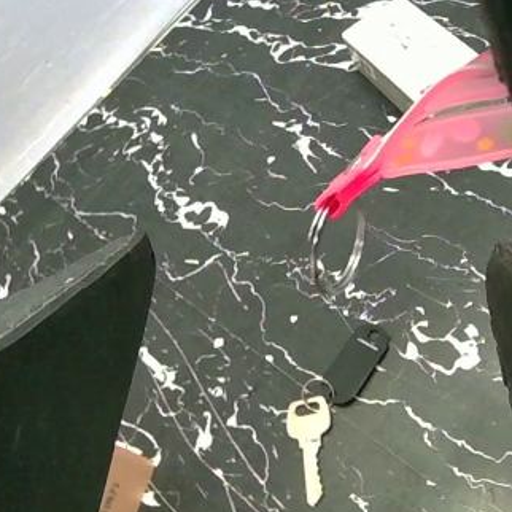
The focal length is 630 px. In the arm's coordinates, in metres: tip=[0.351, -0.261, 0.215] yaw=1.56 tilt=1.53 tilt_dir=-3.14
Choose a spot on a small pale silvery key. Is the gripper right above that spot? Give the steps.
Small pale silvery key: at (309, 417)
Spot straight below the gripper: (437, 459)
Offset right in the picture ≈ -0.065 m
Offset up in the picture ≈ 0.024 m
Picture right, in the arm's axes = (cos(yaw), sin(yaw)) = (cos(1.56), sin(1.56)) = (0.011, 1.000)
Picture up, in the arm's axes = (-sin(yaw), cos(yaw)) = (-1.000, 0.011)
Move = offset right × picture right + offset up × picture up = -0.065 × (0.011, 1.000) + 0.024 × (-1.000, 0.011) = (-0.025, -0.065) m
Target = tip + move = (0.351, -0.261) + (-0.025, -0.065) = (0.326, -0.326) m
Length of the move = √((-0.025)² + (-0.065)²) = 0.070 m
Lined up (within 0.02 m)? 0.070 ≥ 0.02, so no
